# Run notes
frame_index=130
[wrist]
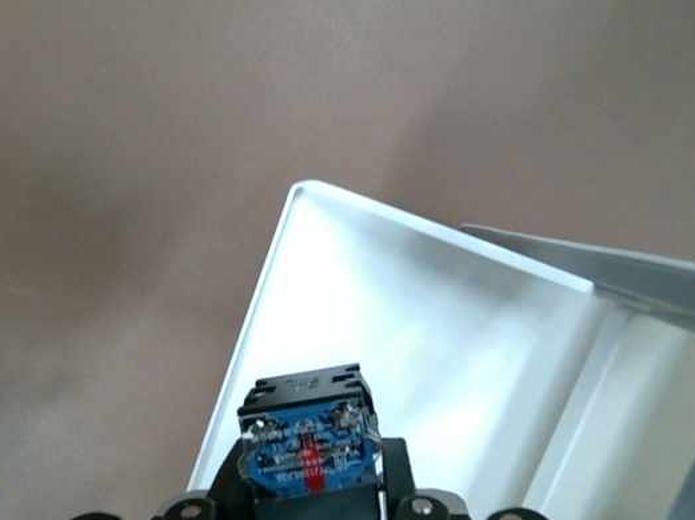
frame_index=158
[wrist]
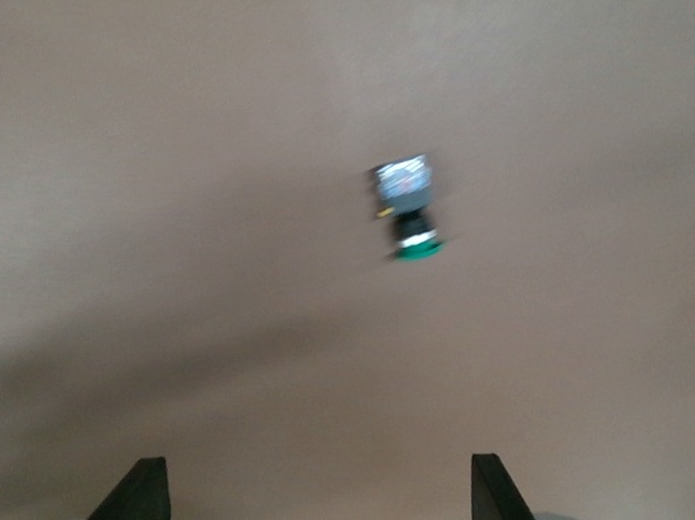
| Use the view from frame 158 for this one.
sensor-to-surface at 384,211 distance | 0.426 m |
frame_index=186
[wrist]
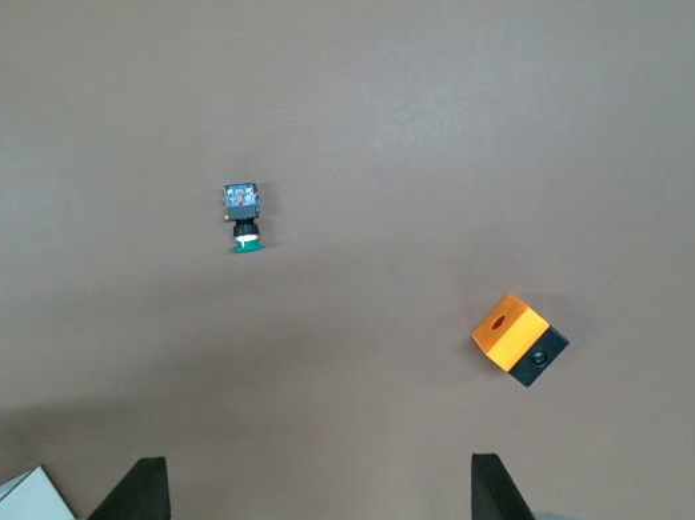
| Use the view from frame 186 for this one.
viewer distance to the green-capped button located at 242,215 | 0.597 m |
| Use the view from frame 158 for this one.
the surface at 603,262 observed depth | 0.439 m |
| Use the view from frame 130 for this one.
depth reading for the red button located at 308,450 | 0.130 m |
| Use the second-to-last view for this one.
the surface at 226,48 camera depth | 0.394 m |
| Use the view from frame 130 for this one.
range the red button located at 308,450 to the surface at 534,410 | 0.143 m |
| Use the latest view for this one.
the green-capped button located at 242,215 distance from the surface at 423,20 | 0.301 m |
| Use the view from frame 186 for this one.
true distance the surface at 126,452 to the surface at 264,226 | 0.357 m |
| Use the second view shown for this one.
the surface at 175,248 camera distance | 0.432 m |
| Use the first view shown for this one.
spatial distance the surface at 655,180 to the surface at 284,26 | 0.300 m |
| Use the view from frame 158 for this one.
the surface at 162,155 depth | 0.413 m |
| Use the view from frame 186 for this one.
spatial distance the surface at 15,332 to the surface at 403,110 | 0.554 m |
